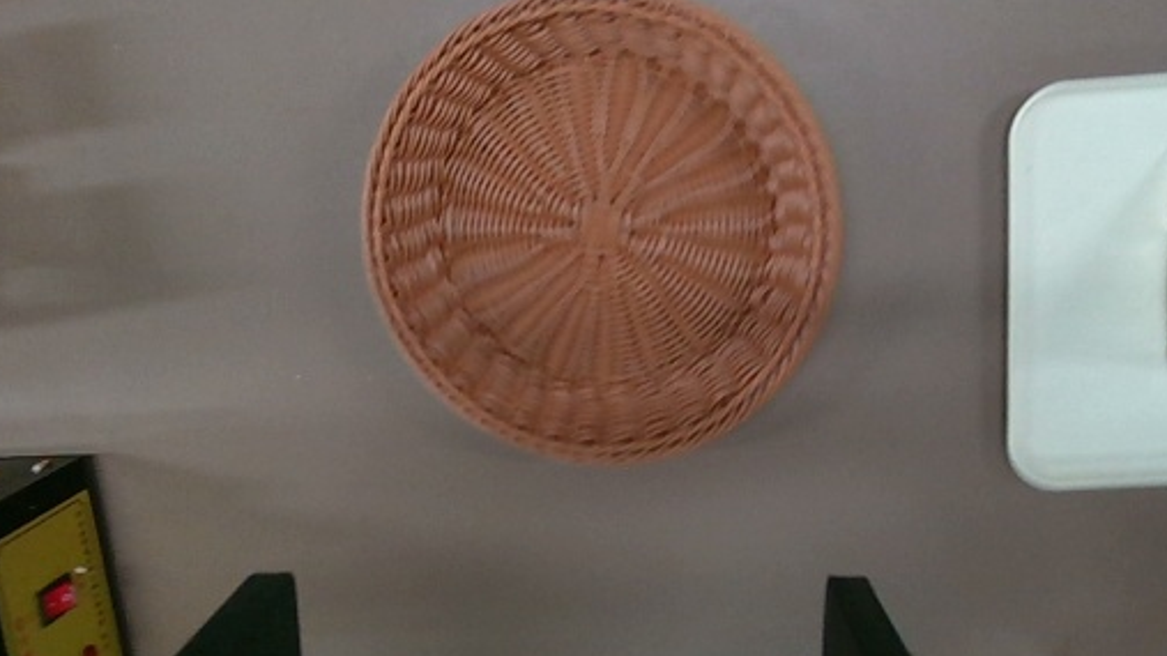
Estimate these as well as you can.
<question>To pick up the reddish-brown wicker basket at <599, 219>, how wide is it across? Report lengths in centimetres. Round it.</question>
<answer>Roughly 29 cm</answer>
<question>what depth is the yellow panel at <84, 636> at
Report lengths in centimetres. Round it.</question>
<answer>Roughly 64 cm</answer>
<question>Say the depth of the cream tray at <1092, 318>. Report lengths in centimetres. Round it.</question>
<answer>Roughly 58 cm</answer>
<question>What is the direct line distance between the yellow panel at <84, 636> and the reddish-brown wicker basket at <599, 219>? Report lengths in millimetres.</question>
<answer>Roughly 480 mm</answer>
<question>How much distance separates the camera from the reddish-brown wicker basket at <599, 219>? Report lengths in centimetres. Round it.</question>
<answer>Roughly 58 cm</answer>
